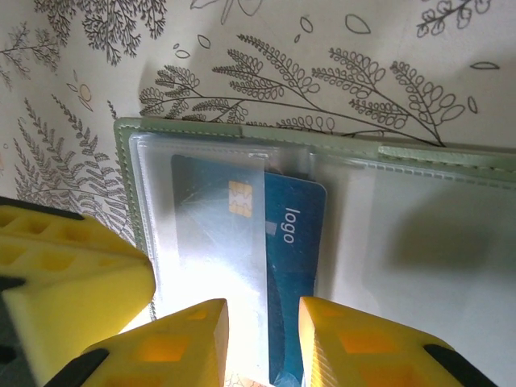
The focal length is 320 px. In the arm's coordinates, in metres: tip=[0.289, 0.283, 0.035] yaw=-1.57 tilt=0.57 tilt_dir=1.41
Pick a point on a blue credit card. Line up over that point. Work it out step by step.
Blue credit card: pixel (294, 201)
Spot straight below the gripper: (287, 286)
Gap right in the image: about 0.002 m
Gap up in the image: about 0.031 m
Image right, in the arm's axes = (cos(yaw), sin(yaw)) = (cos(-1.57), sin(-1.57)) = (0.001, -1.000)
Image up, in the arm's axes = (-sin(yaw), cos(yaw)) = (1.000, 0.001)
Move = gap right * image right + gap up * image up = 0.002 * (0.001, -1.000) + 0.031 * (1.000, 0.001) = (0.031, -0.002) m
New position = tip + move = (0.289, 0.283) + (0.031, -0.002) = (0.320, 0.281) m
Distance to move = sqrt(0.031^2 + (-0.002)^2) = 0.031 m
Lined up already (within 0.02 m)? 0.031 >= 0.02, so no
